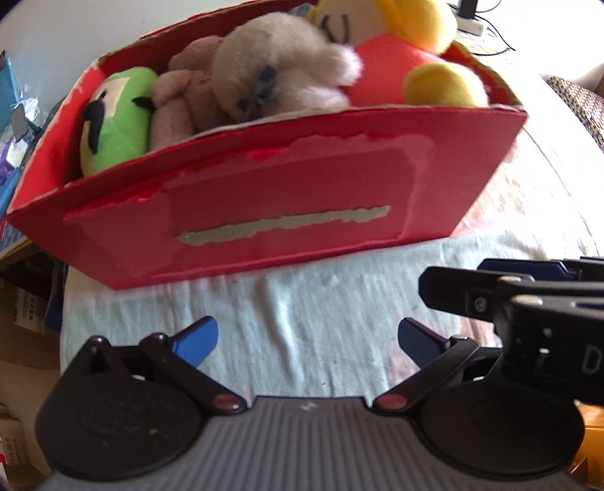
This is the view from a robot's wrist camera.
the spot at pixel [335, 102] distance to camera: 5 in
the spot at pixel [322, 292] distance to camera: 8 in
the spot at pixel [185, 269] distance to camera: 7 in
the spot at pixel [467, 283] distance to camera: 4 in
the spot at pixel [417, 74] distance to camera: 4 in
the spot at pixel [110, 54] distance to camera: 6 in
